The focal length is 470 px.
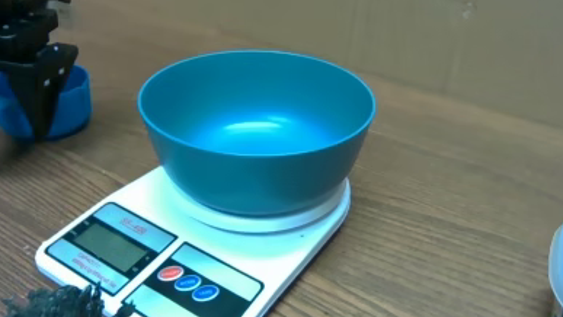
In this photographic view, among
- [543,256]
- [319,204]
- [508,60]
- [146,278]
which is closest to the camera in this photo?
[146,278]

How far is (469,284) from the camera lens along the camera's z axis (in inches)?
13.10

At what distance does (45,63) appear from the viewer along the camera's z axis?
375 mm

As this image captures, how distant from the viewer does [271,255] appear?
12.68 inches

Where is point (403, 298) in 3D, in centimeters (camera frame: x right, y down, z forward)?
(8.5, 9.7, 32.2)

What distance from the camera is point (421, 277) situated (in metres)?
0.339

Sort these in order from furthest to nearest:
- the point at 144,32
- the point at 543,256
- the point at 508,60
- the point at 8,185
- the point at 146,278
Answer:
the point at 144,32 > the point at 508,60 > the point at 8,185 > the point at 543,256 > the point at 146,278

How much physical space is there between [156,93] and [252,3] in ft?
1.349

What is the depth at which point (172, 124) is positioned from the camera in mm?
378

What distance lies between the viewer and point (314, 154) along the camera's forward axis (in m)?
0.286

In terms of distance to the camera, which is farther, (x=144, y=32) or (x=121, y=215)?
(x=144, y=32)

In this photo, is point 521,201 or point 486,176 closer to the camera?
point 521,201

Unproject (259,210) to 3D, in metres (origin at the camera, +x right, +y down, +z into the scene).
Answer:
(-0.013, 0.033, 0.312)

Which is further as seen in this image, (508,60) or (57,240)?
(508,60)

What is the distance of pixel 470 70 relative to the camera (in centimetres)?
57.9

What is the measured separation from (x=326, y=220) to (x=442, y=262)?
0.310 feet

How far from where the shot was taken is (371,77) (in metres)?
0.651

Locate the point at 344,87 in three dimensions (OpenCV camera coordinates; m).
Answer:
(0.052, -0.058, 0.383)

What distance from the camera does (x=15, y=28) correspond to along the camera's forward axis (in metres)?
0.365

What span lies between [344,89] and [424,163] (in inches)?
5.52

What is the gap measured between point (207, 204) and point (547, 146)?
40.3 cm

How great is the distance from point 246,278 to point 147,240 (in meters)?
0.076

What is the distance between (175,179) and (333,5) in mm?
422
